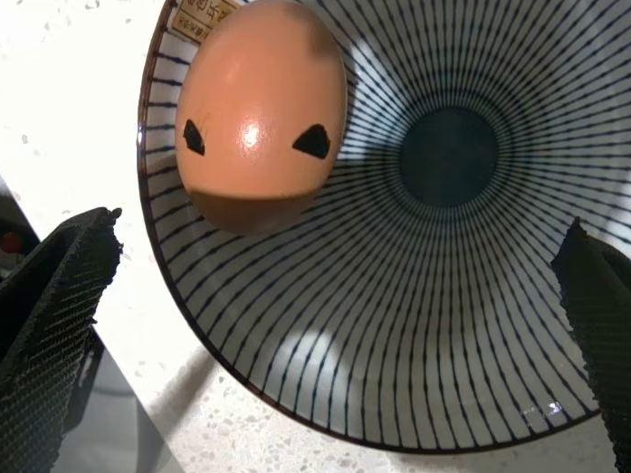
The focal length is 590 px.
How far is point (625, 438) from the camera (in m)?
0.10
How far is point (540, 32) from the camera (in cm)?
16.6
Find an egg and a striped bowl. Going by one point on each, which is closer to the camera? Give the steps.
Egg: pixel (264, 84), depth ≈ 13.3 cm
Striped bowl: pixel (582, 70), depth ≈ 17.0 cm
Depths: 13.3 < 17.0
Closer: egg
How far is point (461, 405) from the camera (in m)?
0.20
